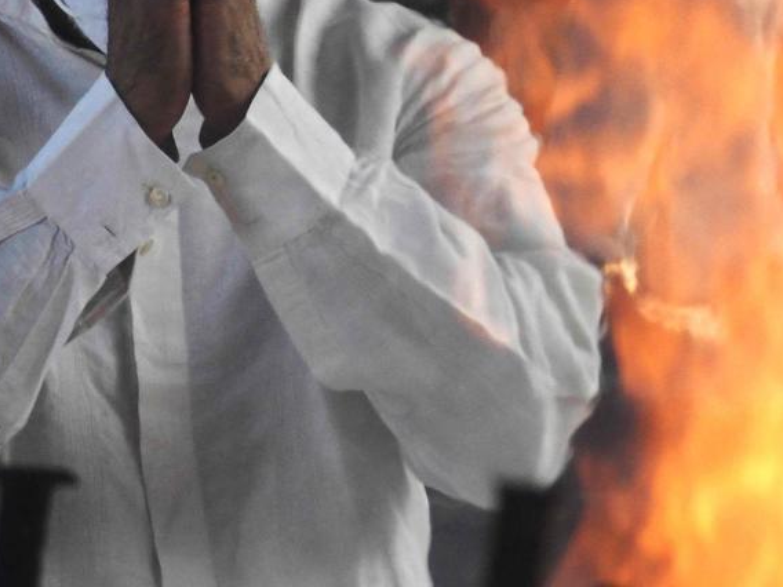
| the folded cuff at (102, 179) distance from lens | 170 centimetres |
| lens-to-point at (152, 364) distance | 183 centimetres |
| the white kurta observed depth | 185 centimetres |
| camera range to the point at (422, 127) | 193 centimetres |
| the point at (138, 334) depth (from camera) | 184 centimetres |
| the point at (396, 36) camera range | 196 centimetres |
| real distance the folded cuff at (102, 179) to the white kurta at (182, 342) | 18 centimetres |
